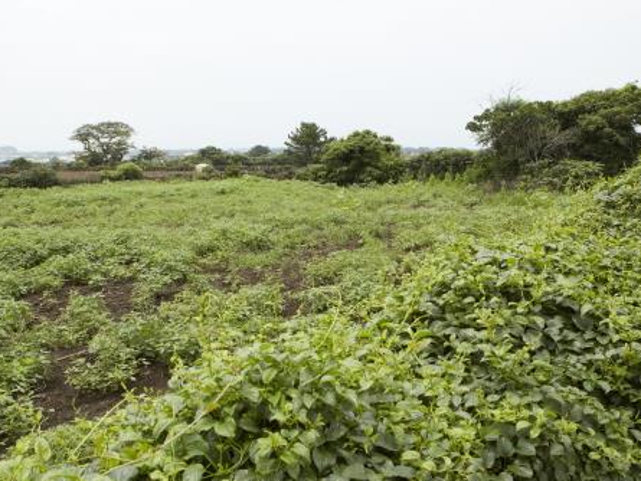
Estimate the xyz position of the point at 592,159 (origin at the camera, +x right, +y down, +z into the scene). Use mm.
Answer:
(8762, -2607, 16504)

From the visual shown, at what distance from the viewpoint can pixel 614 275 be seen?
3328 millimetres

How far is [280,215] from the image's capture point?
421 inches

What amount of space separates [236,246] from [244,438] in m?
6.62

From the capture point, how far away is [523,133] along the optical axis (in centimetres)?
1674

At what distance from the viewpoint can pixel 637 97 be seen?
16.3m

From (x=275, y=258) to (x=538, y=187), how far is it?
10014mm

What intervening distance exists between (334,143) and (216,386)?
68.6ft

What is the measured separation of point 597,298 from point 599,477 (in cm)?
105

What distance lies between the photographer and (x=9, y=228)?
31.7ft

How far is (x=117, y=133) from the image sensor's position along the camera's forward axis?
126 ft

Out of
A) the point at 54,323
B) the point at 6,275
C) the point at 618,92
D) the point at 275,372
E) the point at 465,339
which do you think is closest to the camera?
the point at 275,372

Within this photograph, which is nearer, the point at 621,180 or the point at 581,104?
the point at 621,180

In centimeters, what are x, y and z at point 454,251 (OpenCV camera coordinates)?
(93, 8, 348)

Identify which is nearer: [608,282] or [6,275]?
[608,282]

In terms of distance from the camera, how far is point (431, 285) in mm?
3002

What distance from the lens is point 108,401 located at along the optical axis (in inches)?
145

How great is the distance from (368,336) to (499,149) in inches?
653

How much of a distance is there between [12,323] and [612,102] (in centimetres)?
1782

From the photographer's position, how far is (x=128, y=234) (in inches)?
342

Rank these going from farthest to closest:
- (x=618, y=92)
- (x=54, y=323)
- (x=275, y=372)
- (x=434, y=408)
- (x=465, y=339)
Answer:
1. (x=618, y=92)
2. (x=54, y=323)
3. (x=465, y=339)
4. (x=434, y=408)
5. (x=275, y=372)

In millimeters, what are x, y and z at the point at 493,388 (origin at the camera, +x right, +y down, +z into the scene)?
(778, 670, 2246)
